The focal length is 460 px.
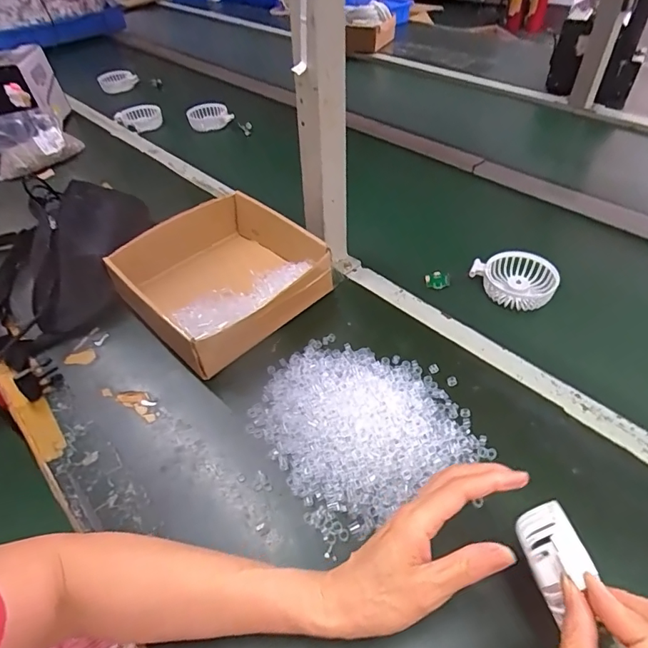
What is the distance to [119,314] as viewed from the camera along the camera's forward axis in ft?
1.855

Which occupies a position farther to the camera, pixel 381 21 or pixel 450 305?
pixel 381 21

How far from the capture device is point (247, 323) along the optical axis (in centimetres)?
49.0

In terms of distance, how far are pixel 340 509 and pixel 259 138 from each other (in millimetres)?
1197

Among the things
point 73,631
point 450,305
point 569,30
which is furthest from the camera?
point 569,30

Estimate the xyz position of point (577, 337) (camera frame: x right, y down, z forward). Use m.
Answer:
(0.311, 0.016, 0.565)

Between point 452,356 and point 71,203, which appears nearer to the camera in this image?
point 452,356

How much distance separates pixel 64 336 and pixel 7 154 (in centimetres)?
52.4

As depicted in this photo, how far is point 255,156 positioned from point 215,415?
1.109 meters

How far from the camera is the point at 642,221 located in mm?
703

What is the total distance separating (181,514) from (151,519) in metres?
0.026

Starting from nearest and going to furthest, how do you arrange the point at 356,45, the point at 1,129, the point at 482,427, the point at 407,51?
1. the point at 482,427
2. the point at 1,129
3. the point at 356,45
4. the point at 407,51

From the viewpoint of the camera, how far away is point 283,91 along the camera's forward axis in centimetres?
120.9

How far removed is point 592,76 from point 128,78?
3.651ft

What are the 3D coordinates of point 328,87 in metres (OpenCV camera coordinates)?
(0.005, -0.250, 0.486)

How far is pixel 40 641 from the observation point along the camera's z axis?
31.0 centimetres

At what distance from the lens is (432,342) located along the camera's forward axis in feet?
1.686

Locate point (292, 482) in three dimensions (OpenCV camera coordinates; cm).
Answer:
(-2.9, 14.3, 41.7)

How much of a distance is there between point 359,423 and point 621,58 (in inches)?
40.54

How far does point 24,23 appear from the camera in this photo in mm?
1514

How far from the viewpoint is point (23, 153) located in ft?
2.828

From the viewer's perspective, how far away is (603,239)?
0.739 m

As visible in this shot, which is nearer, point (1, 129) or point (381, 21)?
point (1, 129)
